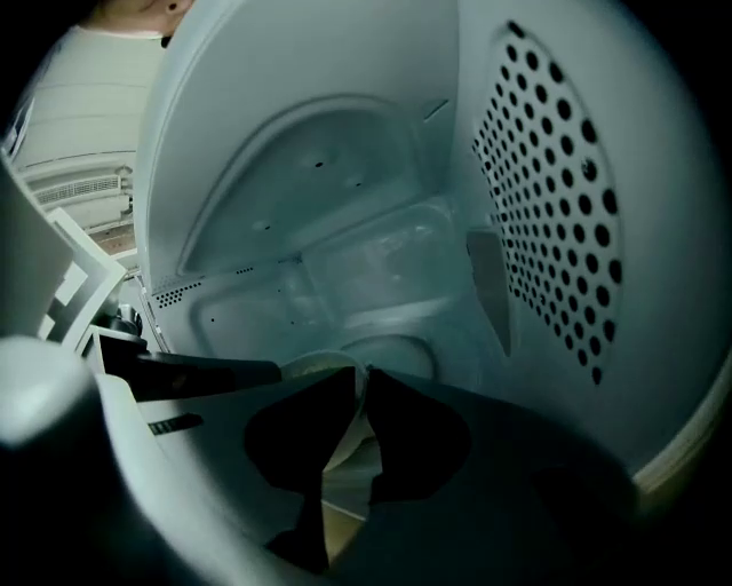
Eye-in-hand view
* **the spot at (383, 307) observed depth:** 316 mm
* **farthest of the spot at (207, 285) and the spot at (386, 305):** the spot at (386, 305)
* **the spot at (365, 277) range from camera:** 311 mm
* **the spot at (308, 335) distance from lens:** 315 mm
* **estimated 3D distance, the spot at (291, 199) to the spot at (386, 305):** 231 mm
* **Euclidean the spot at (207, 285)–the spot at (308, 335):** 192 mm
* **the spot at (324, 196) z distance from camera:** 156 mm
